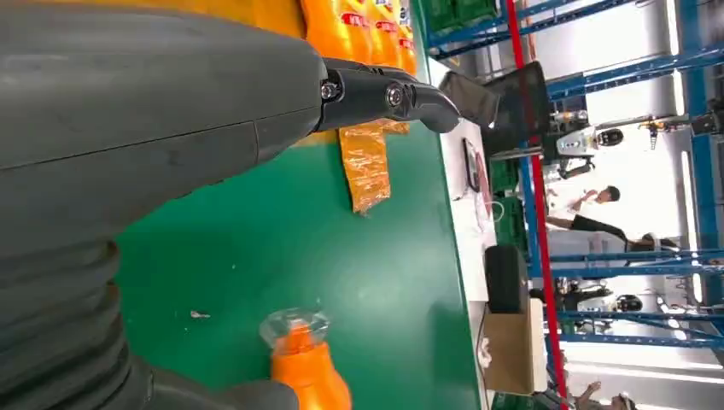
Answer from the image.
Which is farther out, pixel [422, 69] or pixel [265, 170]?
Pixel [422, 69]
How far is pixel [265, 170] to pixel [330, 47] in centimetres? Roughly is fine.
Roughly 17 centimetres
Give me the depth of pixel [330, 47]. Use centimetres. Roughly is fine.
Roughly 42 centimetres
